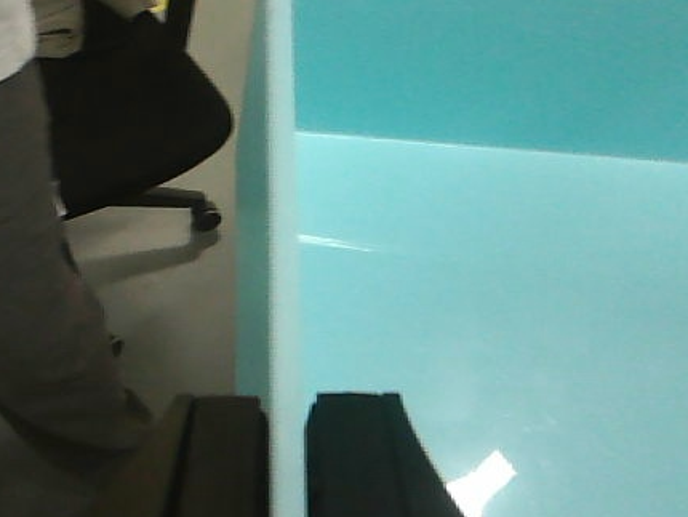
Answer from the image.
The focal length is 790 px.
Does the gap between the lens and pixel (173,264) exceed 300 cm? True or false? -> False.
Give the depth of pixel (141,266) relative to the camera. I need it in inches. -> Approximately 57.5 in.
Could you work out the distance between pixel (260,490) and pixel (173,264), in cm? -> Approximately 142.1 cm.
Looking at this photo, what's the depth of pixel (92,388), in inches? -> Approximately 38.8 in.
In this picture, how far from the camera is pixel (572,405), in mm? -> Approximately 224 mm.
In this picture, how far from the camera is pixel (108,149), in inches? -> Approximately 40.8 in.
